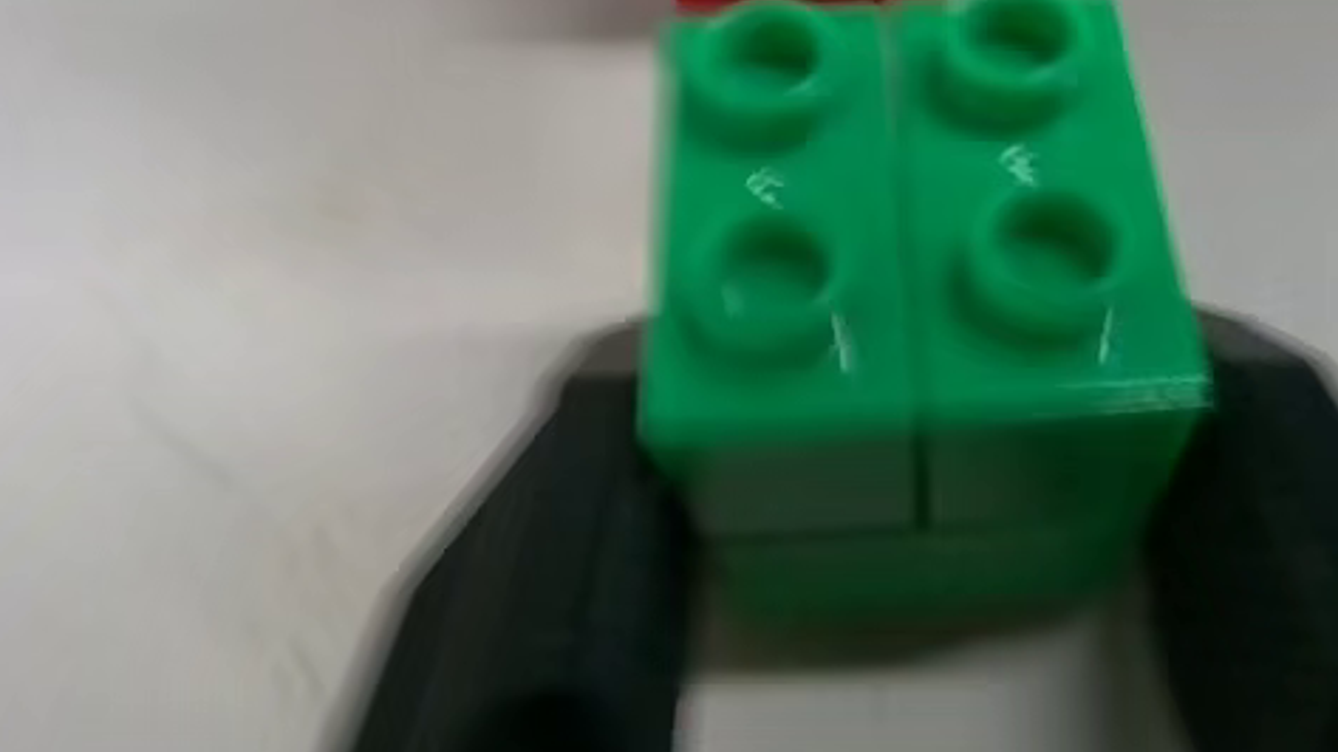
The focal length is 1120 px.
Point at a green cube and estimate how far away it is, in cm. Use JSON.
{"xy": [779, 368], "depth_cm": 6.9}
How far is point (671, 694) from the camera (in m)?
0.075
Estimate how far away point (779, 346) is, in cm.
6.8
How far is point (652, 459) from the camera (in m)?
0.072
